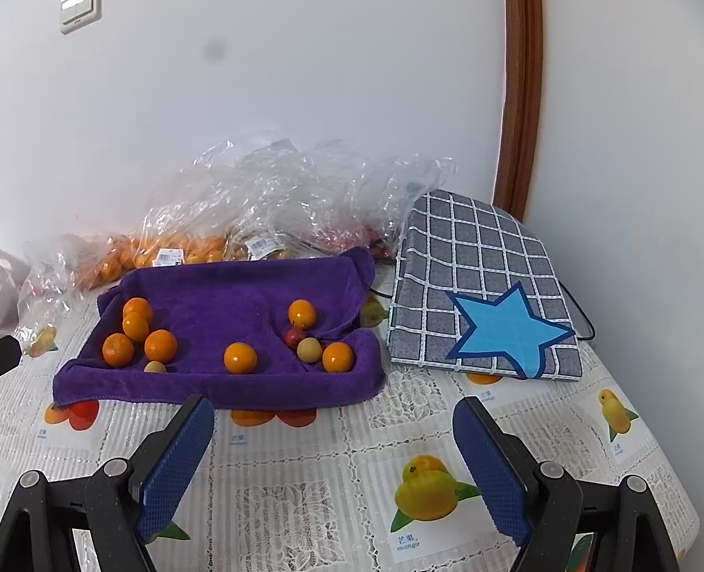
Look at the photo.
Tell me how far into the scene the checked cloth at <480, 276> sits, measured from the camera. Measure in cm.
43.6

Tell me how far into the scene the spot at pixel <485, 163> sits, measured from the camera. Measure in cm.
62.9

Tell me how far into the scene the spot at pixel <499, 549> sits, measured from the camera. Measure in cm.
18.1

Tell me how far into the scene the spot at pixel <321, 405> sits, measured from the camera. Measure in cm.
29.7

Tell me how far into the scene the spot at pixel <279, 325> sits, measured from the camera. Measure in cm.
39.0

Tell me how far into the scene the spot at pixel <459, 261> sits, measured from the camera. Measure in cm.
45.1

